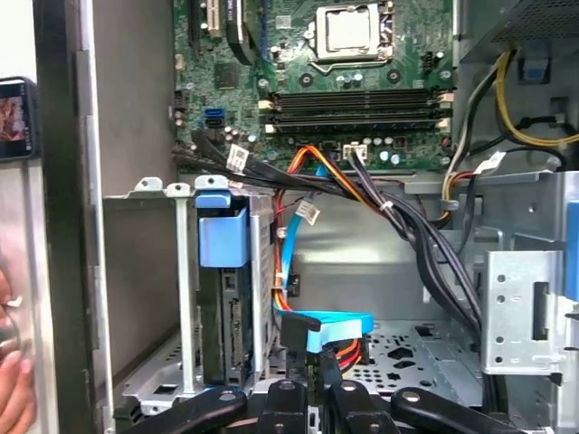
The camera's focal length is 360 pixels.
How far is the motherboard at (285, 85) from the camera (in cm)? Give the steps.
Actual size ≈ 24.4 cm
Opposite edges: (175, 85), (453, 85)
Apparent size = 453 - 175 = 278 px
Depth = focal length * actual size / apparent size = 360 * 24.4 / 278 = 31.6 cm
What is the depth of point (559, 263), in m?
0.166
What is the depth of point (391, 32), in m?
0.303
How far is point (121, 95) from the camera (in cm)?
24.5
